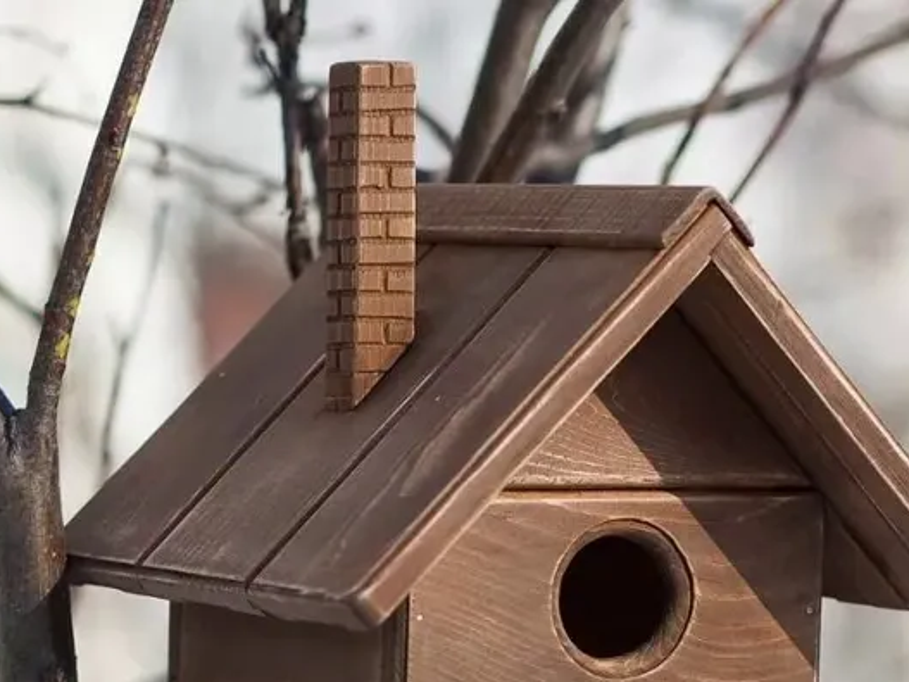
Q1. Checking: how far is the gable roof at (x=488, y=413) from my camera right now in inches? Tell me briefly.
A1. I'd estimate 40 in.

